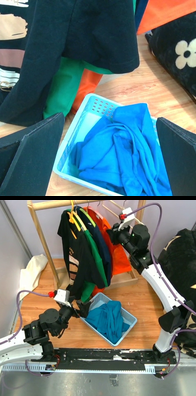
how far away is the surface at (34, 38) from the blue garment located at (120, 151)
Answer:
272 millimetres.
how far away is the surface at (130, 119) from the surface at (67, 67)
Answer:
193 millimetres.
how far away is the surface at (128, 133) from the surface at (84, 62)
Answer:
188 millimetres.
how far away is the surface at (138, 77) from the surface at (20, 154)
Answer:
592 millimetres.
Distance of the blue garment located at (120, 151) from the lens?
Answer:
349 millimetres.
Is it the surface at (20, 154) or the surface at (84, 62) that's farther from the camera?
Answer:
The surface at (84, 62).
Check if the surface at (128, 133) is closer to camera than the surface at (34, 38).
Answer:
No.
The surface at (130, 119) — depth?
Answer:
391 millimetres.
